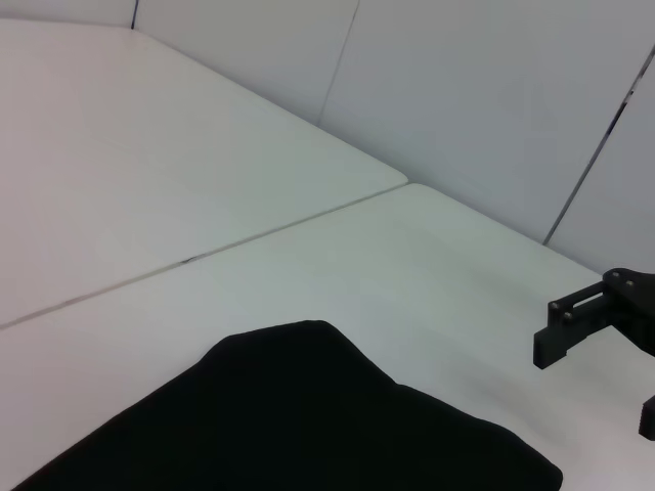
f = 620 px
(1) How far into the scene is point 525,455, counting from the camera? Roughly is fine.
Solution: 16 inches.
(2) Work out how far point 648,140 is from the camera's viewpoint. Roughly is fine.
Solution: 29 inches.
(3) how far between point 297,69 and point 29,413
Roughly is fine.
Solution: 28 inches.
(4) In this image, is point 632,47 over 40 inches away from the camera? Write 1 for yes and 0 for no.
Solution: 0
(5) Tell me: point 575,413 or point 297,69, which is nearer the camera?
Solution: Point 575,413.
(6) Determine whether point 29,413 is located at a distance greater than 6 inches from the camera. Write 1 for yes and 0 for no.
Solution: 1
